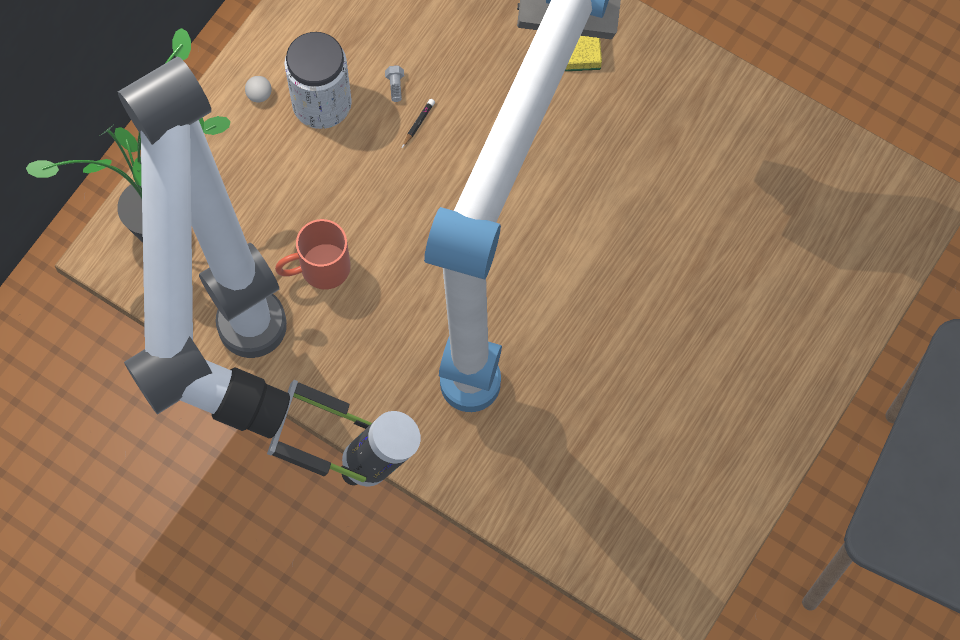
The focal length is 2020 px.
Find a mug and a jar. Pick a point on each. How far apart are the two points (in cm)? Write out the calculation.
Mug: pixel (319, 255), depth ~ 295.1 cm
Jar: pixel (318, 80), depth ~ 288.3 cm
Gap in the image plane ~ 24.8 cm
Depth gap = 295.1 - 288.3 = 6.8 cm
Distance = sqrt(gap in the image plane**2 + depth gap**2) = sqrt(24.8**2 + 6.8**2) = 25.7 cm
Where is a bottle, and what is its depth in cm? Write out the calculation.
Position in the image: (382, 448)
Edge pixels: (362, 432), (395, 469)
Span in pixels = sqrt((395 - 362)**2 + (469 - 432)**2) = 50 px
Actual span ~ 6.1 cm
Depth = focal length * actual span / span in pixels = 2020 * 6.1 / 50 = 246.4 cm
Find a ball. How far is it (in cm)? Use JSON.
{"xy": [258, 89], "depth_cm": 300.5}
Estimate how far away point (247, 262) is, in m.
2.680
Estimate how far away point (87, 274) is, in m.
2.943
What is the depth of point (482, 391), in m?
2.848
